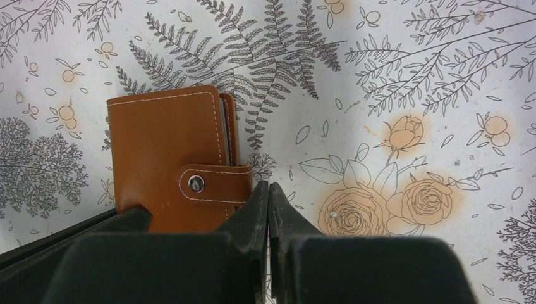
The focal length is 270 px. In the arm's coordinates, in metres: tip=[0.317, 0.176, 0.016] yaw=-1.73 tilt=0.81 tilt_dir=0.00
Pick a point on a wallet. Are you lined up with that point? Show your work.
Wallet: at (181, 177)
Where the gripper would land if lowered straight down: (273, 184)
Offset right in the picture ≈ -0.048 m
Offset up in the picture ≈ 0.007 m
Picture right, in the arm's axes = (cos(yaw), sin(yaw)) = (cos(-1.73), sin(-1.73)) = (-0.159, -0.987)
Picture up, in the arm's axes = (-sin(yaw), cos(yaw)) = (0.987, -0.159)
Move = offset right · picture right + offset up · picture up = -0.048 · (-0.159, -0.987) + 0.007 · (0.987, -0.159) = (0.015, 0.046) m
Goal = tip + move = (0.317, 0.176) + (0.015, 0.046) = (0.332, 0.222) m
Length of the move = √(0.015² + 0.046²) = 0.048 m
Lined up (within 0.02 m)? 0.048 ≥ 0.02, so no
